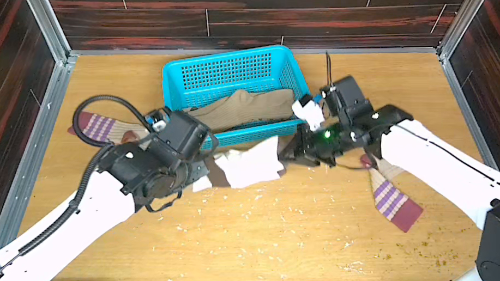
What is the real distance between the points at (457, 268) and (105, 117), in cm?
89.4
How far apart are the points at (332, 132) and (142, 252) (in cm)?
48.8
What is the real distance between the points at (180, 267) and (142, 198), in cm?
39.5
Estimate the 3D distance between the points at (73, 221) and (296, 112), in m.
0.49
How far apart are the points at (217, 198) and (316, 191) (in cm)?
23.4
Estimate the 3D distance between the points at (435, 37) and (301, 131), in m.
0.74
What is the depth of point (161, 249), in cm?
86.4
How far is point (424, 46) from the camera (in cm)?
127.0
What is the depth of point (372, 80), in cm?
115.6
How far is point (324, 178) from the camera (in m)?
0.97
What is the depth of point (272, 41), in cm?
122.3
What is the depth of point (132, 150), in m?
0.55
